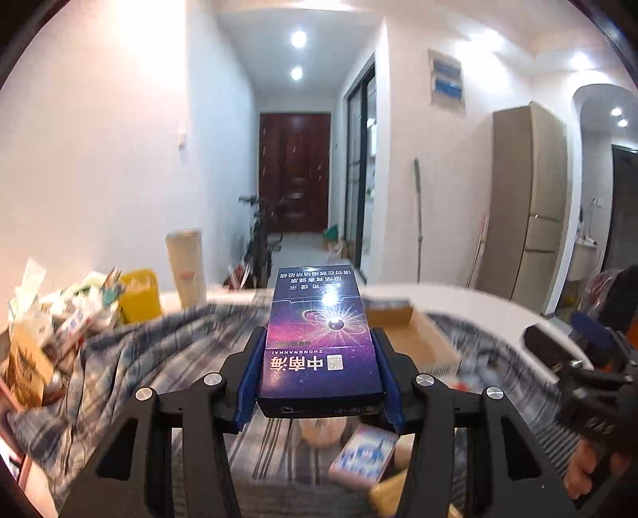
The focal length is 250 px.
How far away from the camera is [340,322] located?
112 millimetres

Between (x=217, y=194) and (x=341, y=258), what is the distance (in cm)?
177.8

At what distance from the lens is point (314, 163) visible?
3950 mm

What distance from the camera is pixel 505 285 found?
4.858 ft

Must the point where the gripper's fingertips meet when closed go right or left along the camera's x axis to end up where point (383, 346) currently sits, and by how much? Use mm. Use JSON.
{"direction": "right", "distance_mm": 27}

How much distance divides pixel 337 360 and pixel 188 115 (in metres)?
1.595

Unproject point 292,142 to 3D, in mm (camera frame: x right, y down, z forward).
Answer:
(-455, -2174, 3776)

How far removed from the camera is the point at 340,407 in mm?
84

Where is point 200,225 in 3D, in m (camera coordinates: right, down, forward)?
(-0.820, -0.302, 1.543)

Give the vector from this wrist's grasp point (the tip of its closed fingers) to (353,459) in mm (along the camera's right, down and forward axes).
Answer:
(34, 152, 55)

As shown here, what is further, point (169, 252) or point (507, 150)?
point (507, 150)

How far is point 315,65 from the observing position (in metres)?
2.220

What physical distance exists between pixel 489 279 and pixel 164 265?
89.63 inches

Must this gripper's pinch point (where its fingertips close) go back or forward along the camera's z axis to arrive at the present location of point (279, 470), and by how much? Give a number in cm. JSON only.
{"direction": "forward", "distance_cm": 6.1}

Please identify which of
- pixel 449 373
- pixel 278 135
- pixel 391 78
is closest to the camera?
pixel 449 373

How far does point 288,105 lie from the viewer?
138.21 inches

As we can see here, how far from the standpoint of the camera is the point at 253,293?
1.943ft

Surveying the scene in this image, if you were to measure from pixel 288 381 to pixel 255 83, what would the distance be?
12.816 ft

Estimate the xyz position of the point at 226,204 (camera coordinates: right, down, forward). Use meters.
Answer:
(-0.873, -0.614, 2.159)

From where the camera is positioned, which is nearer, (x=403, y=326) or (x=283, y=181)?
(x=403, y=326)

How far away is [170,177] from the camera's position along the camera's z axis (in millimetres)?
1041

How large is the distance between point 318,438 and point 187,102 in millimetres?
1626

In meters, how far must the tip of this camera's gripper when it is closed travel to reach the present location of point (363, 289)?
0.522

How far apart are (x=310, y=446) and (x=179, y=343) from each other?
258 millimetres

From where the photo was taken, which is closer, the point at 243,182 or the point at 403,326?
the point at 403,326

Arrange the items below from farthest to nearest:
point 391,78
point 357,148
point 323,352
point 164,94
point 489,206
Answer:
point 357,148, point 489,206, point 391,78, point 164,94, point 323,352

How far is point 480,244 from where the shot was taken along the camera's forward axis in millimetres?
1704
